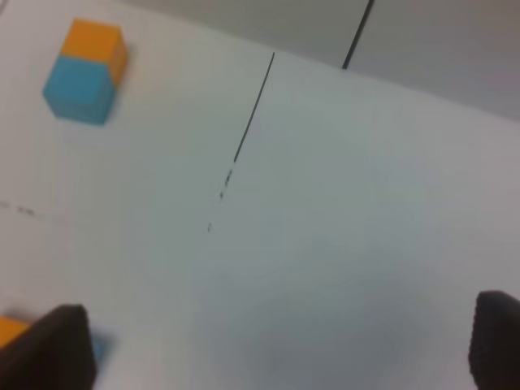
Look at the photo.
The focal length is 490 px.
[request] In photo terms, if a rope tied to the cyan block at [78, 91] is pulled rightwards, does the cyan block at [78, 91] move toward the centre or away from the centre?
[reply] toward the centre
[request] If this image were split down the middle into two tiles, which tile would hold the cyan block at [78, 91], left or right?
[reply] left
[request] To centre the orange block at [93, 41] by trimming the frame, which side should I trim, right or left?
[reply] right
